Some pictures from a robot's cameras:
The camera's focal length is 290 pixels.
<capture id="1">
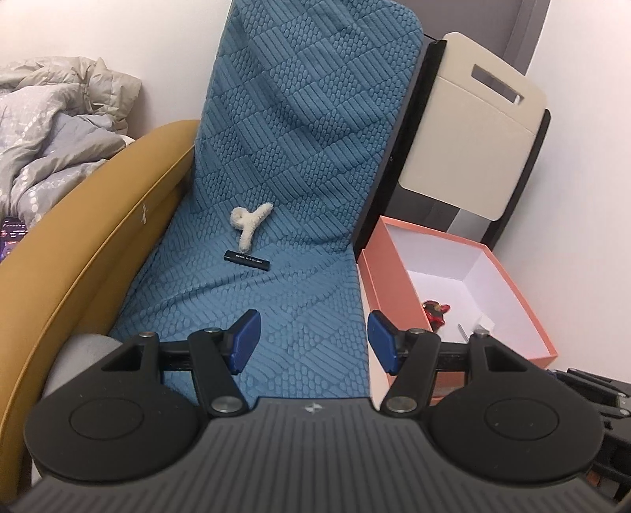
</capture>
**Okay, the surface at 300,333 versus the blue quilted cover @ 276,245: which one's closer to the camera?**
The surface at 300,333.

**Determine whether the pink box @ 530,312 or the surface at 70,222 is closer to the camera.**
The surface at 70,222.

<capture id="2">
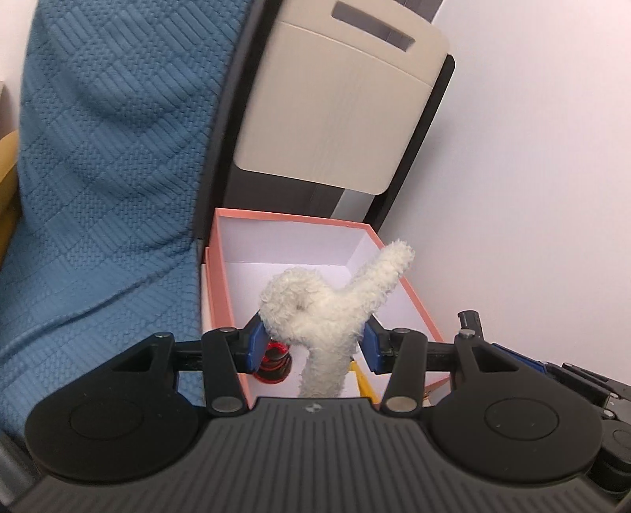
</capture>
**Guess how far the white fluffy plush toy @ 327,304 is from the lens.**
13.9 centimetres.

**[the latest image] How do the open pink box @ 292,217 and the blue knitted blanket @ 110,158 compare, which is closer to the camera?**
The blue knitted blanket.

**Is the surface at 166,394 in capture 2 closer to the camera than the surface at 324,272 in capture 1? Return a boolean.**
True

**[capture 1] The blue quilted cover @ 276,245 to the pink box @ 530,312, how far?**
53.0 centimetres.

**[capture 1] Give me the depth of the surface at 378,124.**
49.1 centimetres.

